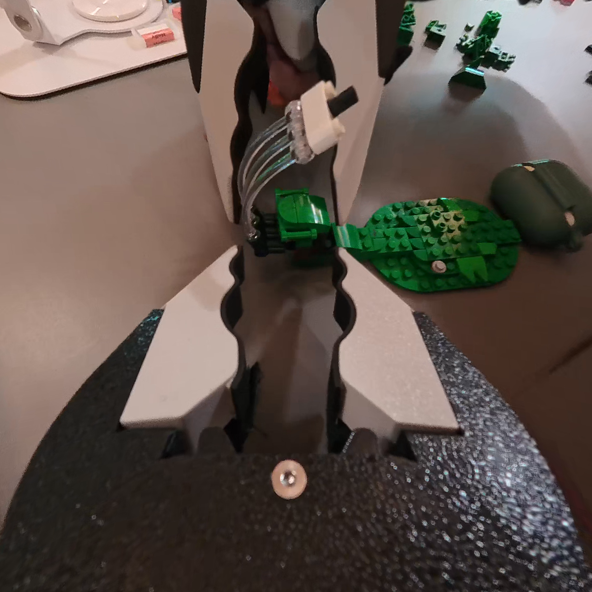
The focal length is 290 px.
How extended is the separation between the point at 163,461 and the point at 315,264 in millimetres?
128

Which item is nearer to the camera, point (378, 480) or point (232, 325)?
point (378, 480)

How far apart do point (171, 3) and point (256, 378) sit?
341 millimetres

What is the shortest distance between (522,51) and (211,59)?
12.79 inches

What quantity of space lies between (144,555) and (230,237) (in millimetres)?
148

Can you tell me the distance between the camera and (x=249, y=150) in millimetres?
118

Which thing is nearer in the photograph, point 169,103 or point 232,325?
point 232,325

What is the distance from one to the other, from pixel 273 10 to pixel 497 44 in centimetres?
27.4

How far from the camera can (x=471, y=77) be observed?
0.795 feet

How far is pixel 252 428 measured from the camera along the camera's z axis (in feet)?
0.45

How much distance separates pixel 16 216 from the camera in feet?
0.53

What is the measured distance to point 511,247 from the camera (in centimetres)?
18.3

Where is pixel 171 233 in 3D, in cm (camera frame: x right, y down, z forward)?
(-7.5, -3.8, 16.7)

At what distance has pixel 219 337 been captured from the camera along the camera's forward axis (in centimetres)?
8.3

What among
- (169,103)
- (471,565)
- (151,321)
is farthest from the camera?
(169,103)

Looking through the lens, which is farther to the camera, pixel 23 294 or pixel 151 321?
pixel 23 294

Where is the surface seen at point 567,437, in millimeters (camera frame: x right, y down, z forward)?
(131, 67, 150)

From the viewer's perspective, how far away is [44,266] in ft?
0.50

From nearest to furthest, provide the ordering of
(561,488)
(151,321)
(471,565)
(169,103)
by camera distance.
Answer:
(471,565) < (151,321) < (561,488) < (169,103)

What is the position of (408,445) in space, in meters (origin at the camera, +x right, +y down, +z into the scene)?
(0.023, 0.030, 0.062)

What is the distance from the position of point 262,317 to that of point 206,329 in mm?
70

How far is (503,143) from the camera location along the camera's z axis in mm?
224

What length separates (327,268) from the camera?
0.17 meters
